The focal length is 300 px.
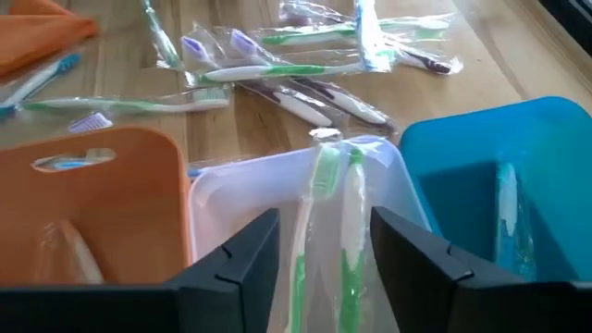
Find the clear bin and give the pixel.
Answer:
[277,185]

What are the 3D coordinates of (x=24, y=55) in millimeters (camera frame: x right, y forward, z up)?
(-274, 293, 110)

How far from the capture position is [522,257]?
203 millimetres

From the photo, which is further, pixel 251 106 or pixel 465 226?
pixel 251 106

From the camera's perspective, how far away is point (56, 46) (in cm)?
30.6

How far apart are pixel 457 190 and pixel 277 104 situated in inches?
6.66

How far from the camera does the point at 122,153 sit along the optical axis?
0.616 ft

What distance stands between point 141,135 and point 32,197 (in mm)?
92

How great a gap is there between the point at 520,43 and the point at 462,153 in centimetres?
17.9

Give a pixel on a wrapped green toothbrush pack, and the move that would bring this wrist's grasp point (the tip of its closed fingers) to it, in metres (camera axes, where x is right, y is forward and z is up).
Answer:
(335, 213), offset (0.009, 0.070, -0.009)

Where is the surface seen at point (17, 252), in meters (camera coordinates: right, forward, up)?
(-0.193, 0.200, -0.059)

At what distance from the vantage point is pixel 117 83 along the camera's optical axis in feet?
0.956

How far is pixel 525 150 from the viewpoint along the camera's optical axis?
22.7 cm

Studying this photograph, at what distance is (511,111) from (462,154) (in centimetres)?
4.5

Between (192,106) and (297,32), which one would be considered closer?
(192,106)

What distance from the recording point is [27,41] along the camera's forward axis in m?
0.298

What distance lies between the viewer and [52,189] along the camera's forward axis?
0.197 m

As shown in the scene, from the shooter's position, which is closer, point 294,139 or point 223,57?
point 294,139

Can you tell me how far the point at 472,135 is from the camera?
21.2 cm
